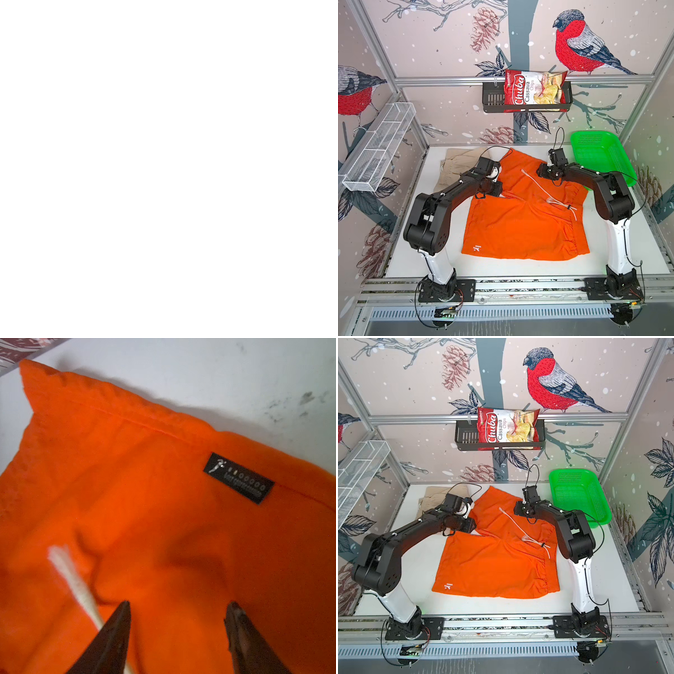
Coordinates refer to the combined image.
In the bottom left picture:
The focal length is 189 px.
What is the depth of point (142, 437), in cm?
13.7
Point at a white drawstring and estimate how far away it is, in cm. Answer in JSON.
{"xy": [73, 573], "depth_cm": 14.4}
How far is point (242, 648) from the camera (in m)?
0.072
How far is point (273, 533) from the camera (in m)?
0.104
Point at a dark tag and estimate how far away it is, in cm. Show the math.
Pixel: (238, 478)
Opposite edges: (209, 459), (267, 494)
Size in pixels = √((267 − 209)² + (494 − 459)²) = 68 px
Actual size ≈ 3.9 cm
Distance from the camera = focal length × actual size ÷ size in pixels = 189 × 3.9 ÷ 68 = 10.8 cm
